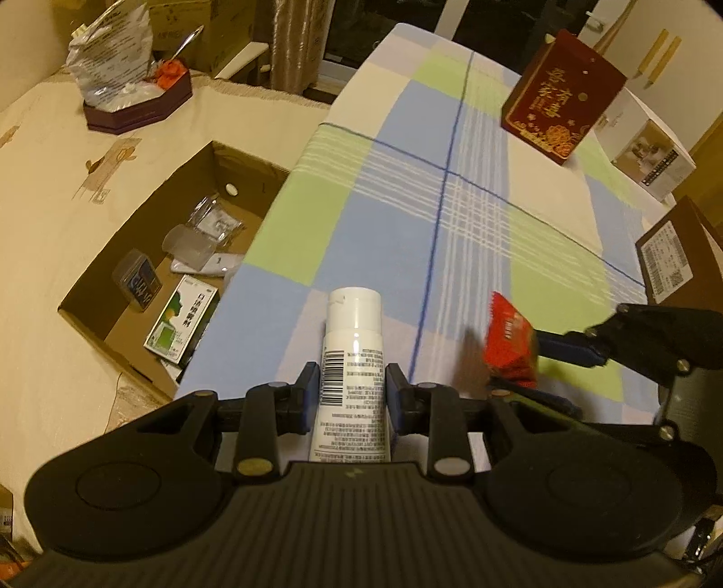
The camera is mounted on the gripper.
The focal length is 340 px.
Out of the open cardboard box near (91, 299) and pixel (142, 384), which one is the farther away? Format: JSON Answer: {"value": "open cardboard box near (91, 299)"}
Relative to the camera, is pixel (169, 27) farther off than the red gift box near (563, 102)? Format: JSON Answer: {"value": true}
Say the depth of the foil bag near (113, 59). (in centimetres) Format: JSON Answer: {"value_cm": 52.5}
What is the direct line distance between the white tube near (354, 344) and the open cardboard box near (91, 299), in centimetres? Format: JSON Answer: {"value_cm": 39.0}
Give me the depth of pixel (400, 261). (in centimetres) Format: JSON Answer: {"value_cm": 23.9}
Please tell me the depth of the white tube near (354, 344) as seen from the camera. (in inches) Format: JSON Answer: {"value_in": 5.8}
